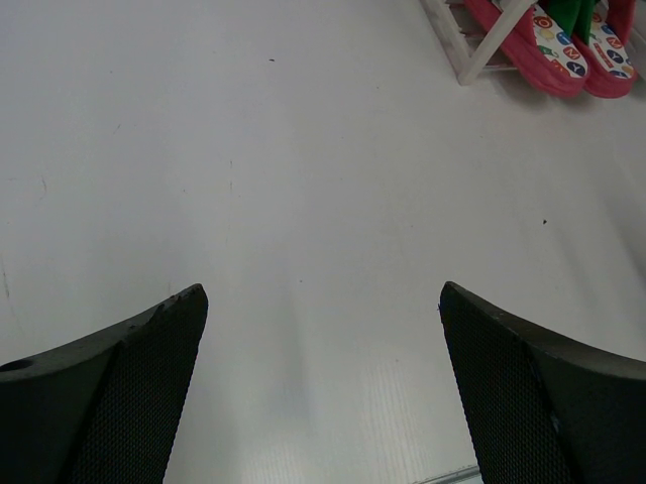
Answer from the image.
The surface at x=358, y=371 vs the surface at x=430, y=219: is the first one nearer the camera?
Yes.
What's the depth to the surface at x=234, y=113?
43.2 centimetres.
which one is more distant the surface at x=453, y=347 or the surface at x=427, y=336
The surface at x=427, y=336.
Find the distance between the surface at x=316, y=57 and the camera.
49.4 centimetres.
please estimate depth for the surface at x=278, y=31
49.6 centimetres.
